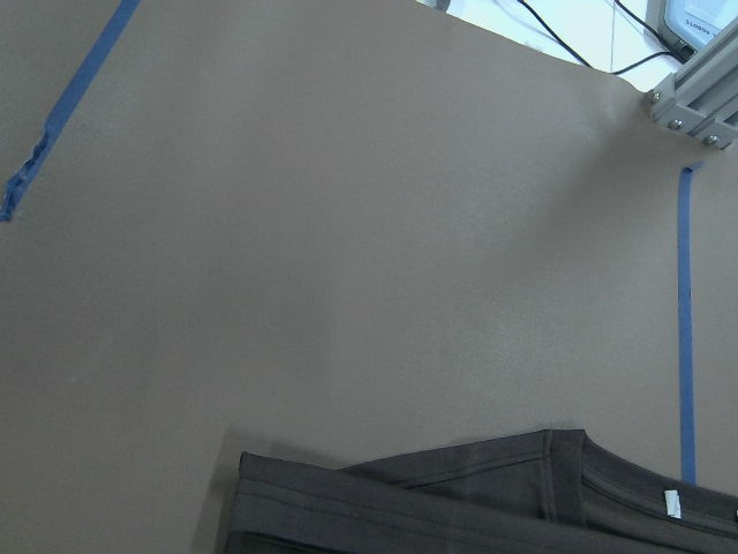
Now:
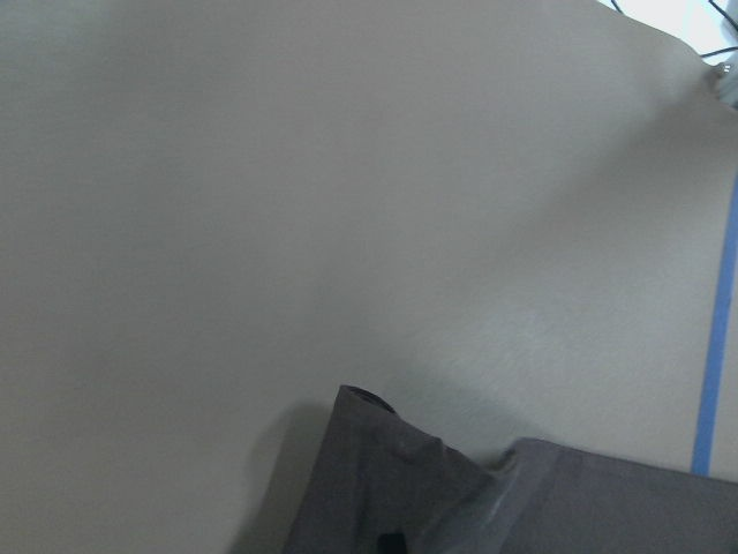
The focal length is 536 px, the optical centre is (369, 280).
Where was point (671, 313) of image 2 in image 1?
[645, 311]
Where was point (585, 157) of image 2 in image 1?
[554, 192]
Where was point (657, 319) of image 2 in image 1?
[635, 318]
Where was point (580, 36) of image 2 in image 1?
[532, 86]
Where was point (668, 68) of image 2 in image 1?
[608, 101]
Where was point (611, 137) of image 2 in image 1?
[572, 171]
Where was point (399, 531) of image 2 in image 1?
out of view
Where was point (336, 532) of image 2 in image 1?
out of view
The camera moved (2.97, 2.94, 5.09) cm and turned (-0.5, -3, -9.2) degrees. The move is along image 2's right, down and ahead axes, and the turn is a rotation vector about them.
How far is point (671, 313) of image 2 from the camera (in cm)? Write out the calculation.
In image 1: (645, 311)
Lens distortion: small
Without the rotation = (645, 311) rotated by (0.5, 3, 9.2) degrees = (673, 354)
Disparity in y = 354 − 313 = 41 px
Pixels from centre = 354 − 280 = 74 px
Depth = (focal length × move down − pixels from centre × move ahead) ÷ disparity = (536 × 2.94 − 74 × 5.09) ÷ 41 = (1575.84 − 376.66) ÷ 41 = 1199.18 ÷ 41 = 29.2 cm
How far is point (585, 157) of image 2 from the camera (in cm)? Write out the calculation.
In image 1: (554, 192)
Lens distortion: small
Without the rotation = (554, 192) rotated by (0.5, 3, 9.2) degrees = (599, 219)
Disparity in y = 219 − 157 = 62 px
Pixels from centre = 219 − 280 = -61 px
Depth = (focal length × move down − pixels from centre × move ahead) ÷ disparity = (536 × 2.94 − (-61) × 5.09) ÷ 62 = (1575.84 − (-310.49)) ÷ 62 = 1886.33 ÷ 62 = 30.4 cm
